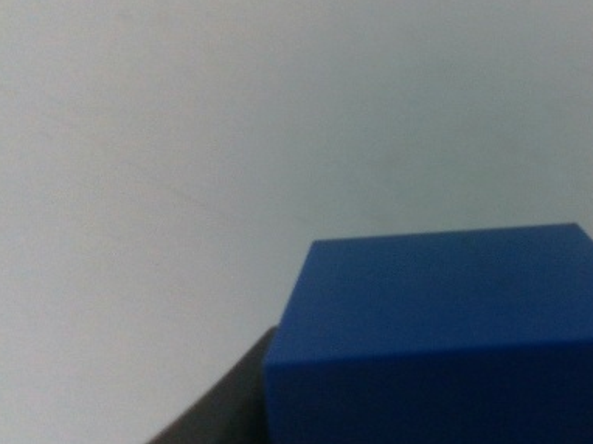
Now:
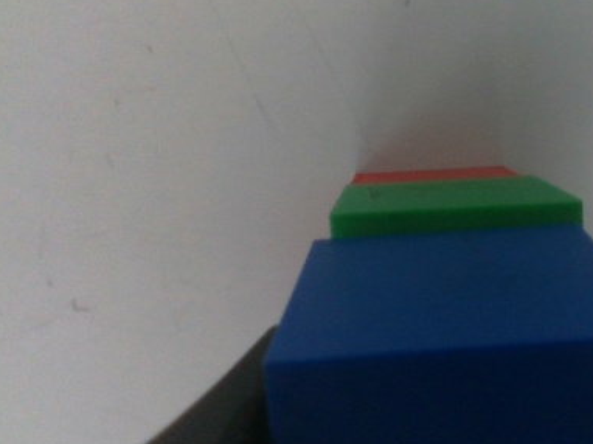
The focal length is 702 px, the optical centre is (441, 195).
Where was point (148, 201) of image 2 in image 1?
[583, 193]
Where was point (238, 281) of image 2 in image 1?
out of view
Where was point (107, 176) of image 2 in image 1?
[556, 171]
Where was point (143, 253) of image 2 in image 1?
hidden
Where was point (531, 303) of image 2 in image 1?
on the gripper
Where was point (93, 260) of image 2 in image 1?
hidden
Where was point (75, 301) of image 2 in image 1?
hidden
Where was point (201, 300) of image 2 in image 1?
out of view
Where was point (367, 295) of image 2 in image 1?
on the gripper
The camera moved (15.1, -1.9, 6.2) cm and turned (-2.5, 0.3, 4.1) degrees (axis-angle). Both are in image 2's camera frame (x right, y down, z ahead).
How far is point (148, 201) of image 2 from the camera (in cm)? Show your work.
In image 1: (583, 193)
Lens distortion: small
Corrected for the turn = (583, 193) rotated by (2.5, -0.3, -4.1) degrees = (578, 152)
Parallax in x = 578 - 148 = 430 px
Pixels from centre = 578 - 441 = 137 px
Depth = (focal length · move right - pixels from centre · move ahead) / parallax = (702 · 15.1 - 137 · 6.2) / 430 = (10600.2 - 849.4) / 430 = 9750.8 / 430 = 22.7 cm
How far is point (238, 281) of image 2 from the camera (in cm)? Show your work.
In image 1: out of view, so can't triangulate
Depth ≈ 23.4 cm
